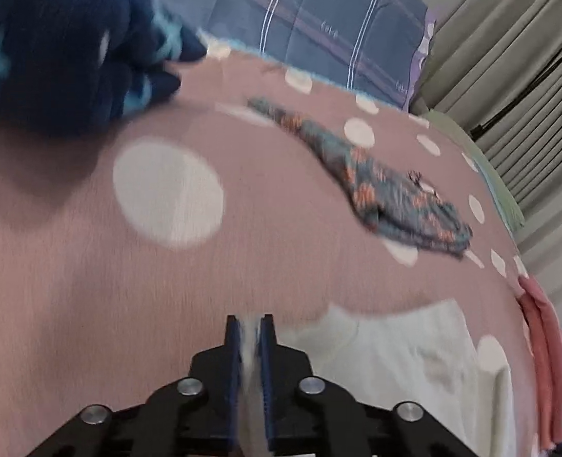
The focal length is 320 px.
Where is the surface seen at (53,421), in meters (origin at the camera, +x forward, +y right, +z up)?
(0.067, -0.071, -0.061)

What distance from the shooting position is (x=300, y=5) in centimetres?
69.1

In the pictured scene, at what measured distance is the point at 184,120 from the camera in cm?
20.9

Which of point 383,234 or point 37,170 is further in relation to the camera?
point 383,234

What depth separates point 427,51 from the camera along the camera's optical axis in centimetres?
98.5

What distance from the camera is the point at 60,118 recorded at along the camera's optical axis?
110 mm

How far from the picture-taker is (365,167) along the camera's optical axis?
26.6 centimetres

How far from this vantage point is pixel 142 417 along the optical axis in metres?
0.059

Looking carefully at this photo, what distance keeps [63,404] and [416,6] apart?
1.333 metres

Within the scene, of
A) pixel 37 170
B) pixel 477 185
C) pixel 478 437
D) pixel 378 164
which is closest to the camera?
pixel 37 170

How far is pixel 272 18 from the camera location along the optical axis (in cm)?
65.9

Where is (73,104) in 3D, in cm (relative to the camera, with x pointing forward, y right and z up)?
(10.8, -8.8, 5.6)

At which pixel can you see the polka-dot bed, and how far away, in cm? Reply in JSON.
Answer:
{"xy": [25, 245], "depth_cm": 9.3}

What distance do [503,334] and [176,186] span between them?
38.7cm

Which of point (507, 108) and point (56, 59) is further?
point (507, 108)

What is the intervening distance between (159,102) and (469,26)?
151.8cm

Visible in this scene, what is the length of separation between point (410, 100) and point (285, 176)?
1016 mm

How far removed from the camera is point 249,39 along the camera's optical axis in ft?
2.110
